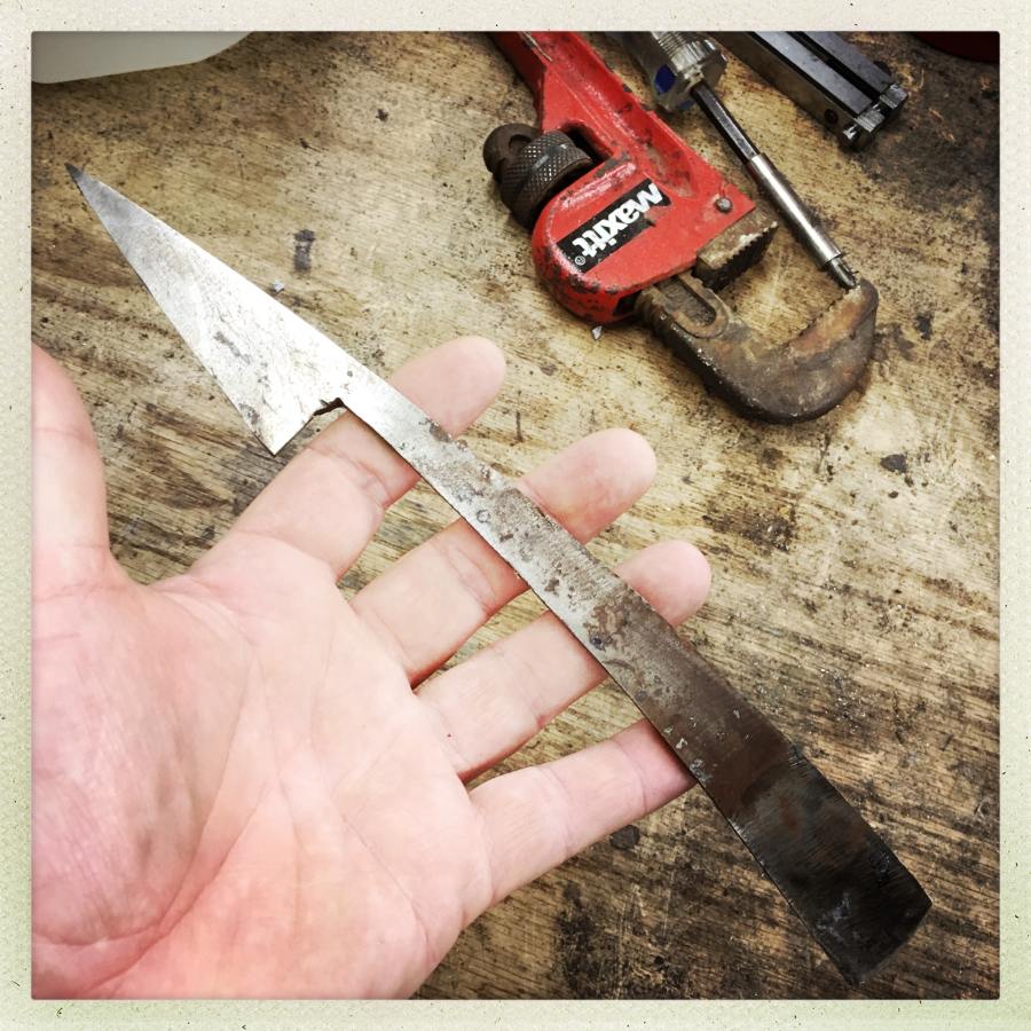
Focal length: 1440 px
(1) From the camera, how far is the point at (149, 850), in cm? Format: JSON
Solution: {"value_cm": 26.8}
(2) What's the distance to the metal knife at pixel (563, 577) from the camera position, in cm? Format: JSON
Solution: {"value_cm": 30.0}
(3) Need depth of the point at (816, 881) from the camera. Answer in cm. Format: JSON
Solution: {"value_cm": 28.9}
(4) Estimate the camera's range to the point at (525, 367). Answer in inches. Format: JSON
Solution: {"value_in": 13.4}
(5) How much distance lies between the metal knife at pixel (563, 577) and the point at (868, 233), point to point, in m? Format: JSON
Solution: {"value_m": 0.123}
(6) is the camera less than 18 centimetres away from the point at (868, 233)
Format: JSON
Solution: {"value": false}
